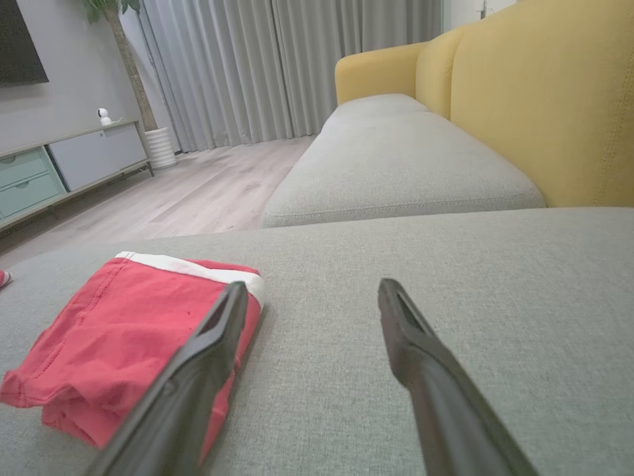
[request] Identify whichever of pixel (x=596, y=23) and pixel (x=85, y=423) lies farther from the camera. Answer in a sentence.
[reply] Pixel (x=596, y=23) is more distant.
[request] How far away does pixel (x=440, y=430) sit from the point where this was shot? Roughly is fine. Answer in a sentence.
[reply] I'd say 6 centimetres.
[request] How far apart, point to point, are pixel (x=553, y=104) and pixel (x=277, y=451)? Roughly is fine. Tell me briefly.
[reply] Around 73 centimetres.
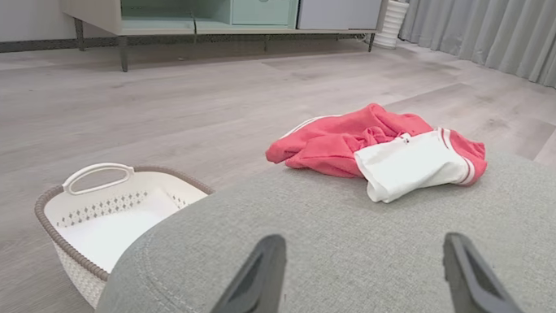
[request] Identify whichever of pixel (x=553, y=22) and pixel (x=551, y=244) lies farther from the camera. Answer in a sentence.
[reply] Pixel (x=553, y=22) is more distant.
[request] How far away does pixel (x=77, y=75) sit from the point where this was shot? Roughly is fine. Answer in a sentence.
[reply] I'd say 171 centimetres.
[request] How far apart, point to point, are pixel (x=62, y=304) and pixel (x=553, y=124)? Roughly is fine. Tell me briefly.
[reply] Around 245 centimetres.
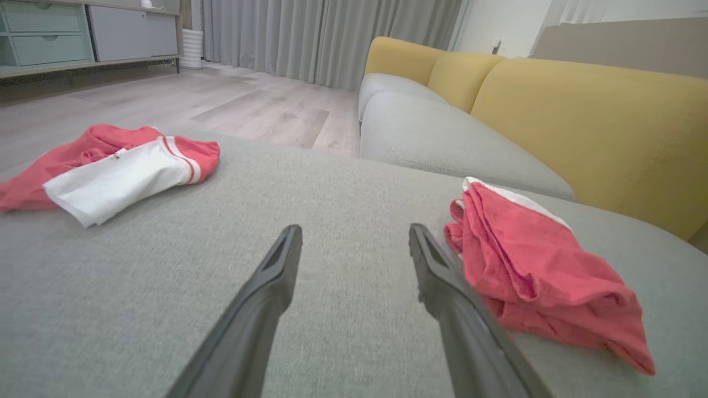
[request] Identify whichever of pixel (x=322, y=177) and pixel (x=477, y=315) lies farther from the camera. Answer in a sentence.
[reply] Pixel (x=322, y=177) is more distant.
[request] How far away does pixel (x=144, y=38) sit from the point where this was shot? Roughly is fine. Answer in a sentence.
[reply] I'd say 196 centimetres.
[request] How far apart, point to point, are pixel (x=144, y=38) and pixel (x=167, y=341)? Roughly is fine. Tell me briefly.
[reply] Around 271 centimetres.
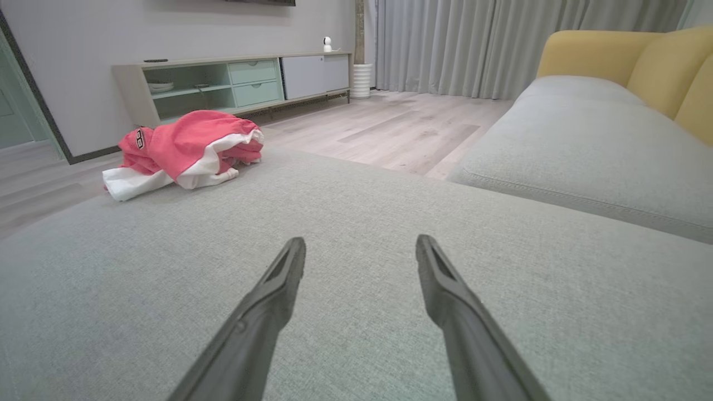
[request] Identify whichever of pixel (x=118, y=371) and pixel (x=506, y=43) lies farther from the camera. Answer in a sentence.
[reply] Pixel (x=506, y=43) is more distant.
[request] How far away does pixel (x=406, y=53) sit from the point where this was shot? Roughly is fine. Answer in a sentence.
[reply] I'd say 356 centimetres.
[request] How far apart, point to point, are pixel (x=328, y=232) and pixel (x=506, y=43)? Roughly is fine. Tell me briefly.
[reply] Around 372 centimetres.
